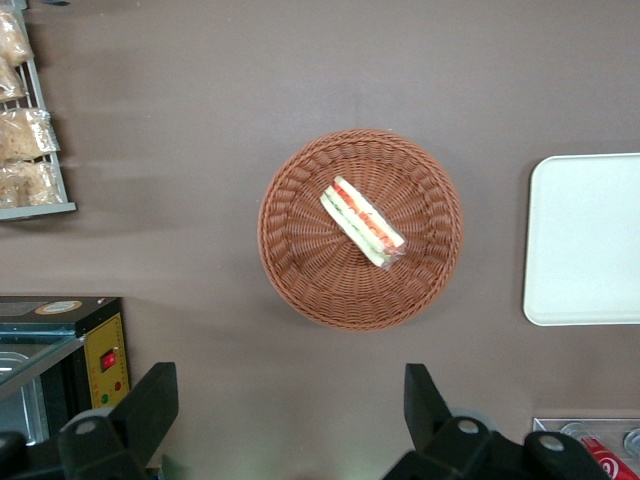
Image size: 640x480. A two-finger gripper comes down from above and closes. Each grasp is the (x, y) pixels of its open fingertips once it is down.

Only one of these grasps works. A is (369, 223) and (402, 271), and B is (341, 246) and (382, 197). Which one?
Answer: B

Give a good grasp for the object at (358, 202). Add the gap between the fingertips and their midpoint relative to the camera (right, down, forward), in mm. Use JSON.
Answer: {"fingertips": [[342, 240], [380, 202]], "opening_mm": 72, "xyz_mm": [52, -31, 523]}

